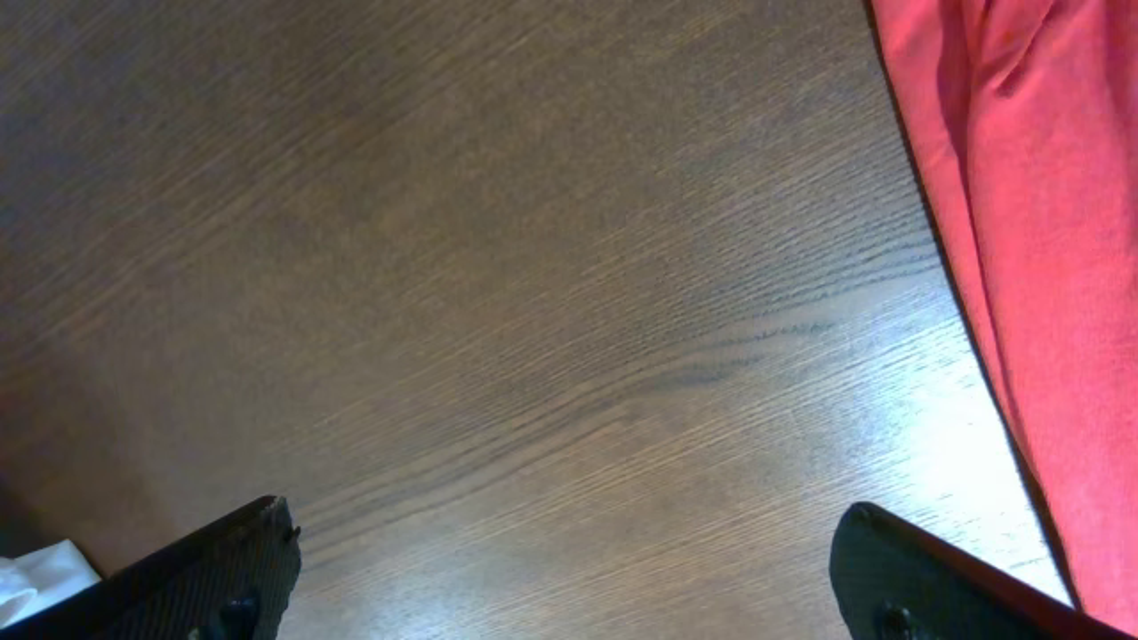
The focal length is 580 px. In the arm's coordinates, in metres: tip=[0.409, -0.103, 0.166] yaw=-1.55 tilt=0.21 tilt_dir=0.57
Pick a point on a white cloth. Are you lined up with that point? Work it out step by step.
White cloth: at (48, 575)
Going straight down, the gripper lands at: (608, 300)
Error right in the picture ≈ -0.323 m
Error up in the picture ≈ -0.174 m
Picture right, in the arm's axes = (cos(yaw), sin(yaw)) = (cos(-1.55), sin(-1.55)) = (0.021, -1.000)
Picture up, in the arm's axes = (-sin(yaw), cos(yaw)) = (1.000, 0.021)
Move = error right * picture right + error up * picture up = -0.323 * (0.021, -1.000) + (-0.174) * (1.000, 0.021) = (-0.181, 0.319) m
Goal = tip + move = (0.409, -0.103) + (-0.181, 0.319) = (0.228, 0.216) m
Distance to move = sqrt((-0.181)^2 + 0.319^2) = 0.367 m
Lined up (within 0.02 m)? 0.367 >= 0.02, so no
